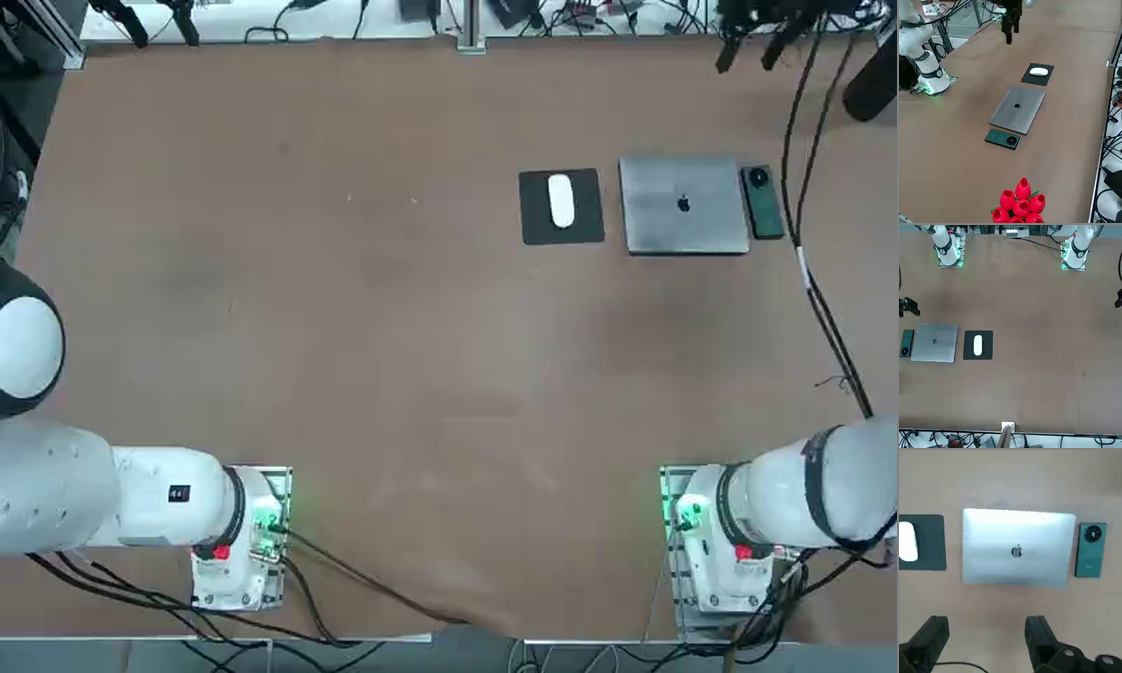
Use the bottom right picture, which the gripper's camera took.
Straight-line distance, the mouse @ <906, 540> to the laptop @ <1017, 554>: thirty-two centimetres.
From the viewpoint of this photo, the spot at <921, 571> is fifty-three centimetres away.
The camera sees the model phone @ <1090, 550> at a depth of fifty-two centimetres.
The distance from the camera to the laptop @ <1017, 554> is fifty-one centimetres.
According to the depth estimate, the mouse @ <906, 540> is forty-nine centimetres from the camera.
